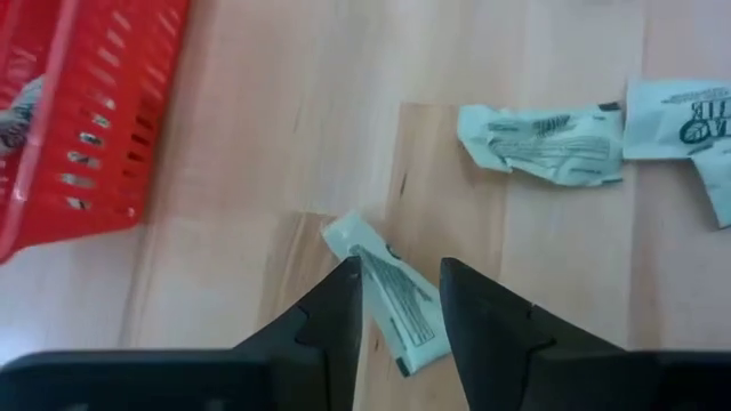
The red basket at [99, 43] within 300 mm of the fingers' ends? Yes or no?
yes
